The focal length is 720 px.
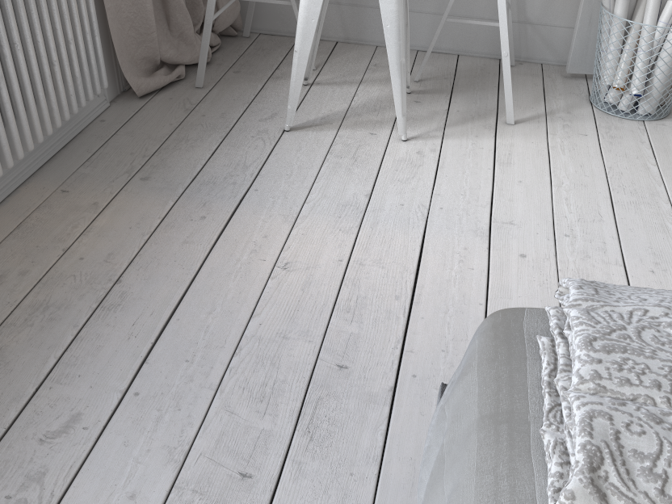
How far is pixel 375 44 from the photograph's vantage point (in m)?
3.06

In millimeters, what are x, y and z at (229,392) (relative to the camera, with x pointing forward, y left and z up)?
(1438, 211, -281)

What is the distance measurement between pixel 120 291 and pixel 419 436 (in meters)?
0.78

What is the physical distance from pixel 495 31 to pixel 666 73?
74 cm

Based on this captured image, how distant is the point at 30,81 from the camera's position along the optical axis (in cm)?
196

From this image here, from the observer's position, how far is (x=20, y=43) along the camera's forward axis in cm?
181

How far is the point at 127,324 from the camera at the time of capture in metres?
1.59

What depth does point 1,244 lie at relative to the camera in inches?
71.8

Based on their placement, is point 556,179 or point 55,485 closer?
point 55,485

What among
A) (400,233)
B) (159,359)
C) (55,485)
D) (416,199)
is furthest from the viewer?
(416,199)

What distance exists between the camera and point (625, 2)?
7.96 ft

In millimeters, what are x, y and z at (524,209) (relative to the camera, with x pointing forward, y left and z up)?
(2022, -538, 121)

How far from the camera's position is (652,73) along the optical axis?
2.49 metres

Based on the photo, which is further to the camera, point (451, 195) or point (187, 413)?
point (451, 195)

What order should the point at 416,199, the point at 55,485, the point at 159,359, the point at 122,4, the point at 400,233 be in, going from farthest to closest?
the point at 122,4 > the point at 416,199 > the point at 400,233 > the point at 159,359 > the point at 55,485

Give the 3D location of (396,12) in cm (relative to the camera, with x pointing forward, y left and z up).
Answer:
(214, -18, 72)

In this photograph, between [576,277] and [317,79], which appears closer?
[576,277]

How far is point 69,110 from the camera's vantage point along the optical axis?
2.10 m

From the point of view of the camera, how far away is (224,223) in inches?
75.7

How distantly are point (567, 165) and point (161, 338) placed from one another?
1380 millimetres

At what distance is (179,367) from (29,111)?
877 millimetres

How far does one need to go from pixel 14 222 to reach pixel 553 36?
215cm

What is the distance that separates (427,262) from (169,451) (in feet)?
2.62
